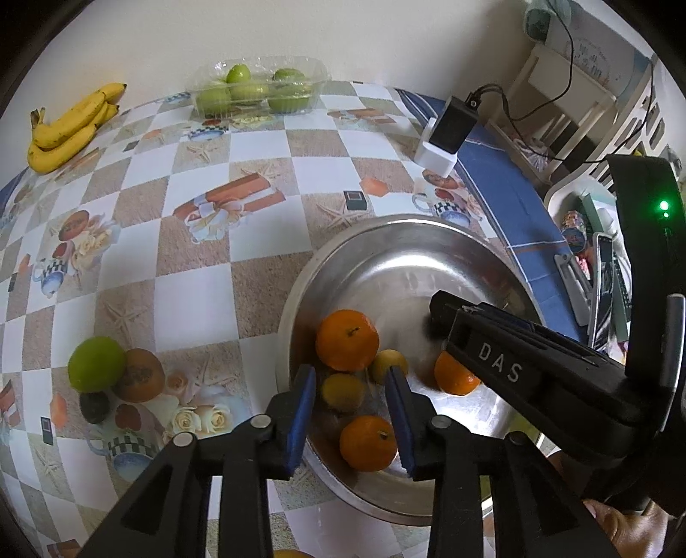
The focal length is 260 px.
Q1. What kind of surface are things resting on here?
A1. They are on a table with a checkered, patterned tablecloth.

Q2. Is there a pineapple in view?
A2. No, there is no pineapple in view.

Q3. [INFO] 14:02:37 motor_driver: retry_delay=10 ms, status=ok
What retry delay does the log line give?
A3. 10 ms

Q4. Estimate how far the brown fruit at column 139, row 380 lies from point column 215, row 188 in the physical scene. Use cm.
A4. 18.2

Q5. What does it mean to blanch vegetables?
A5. Boil them briefly, then cool them in ice water.

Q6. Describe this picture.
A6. A black gripper reaches over a metal bowl holding orange and yellow-brown fruit, with bananas and green fruit elsewhere on a patterned tablecloth.

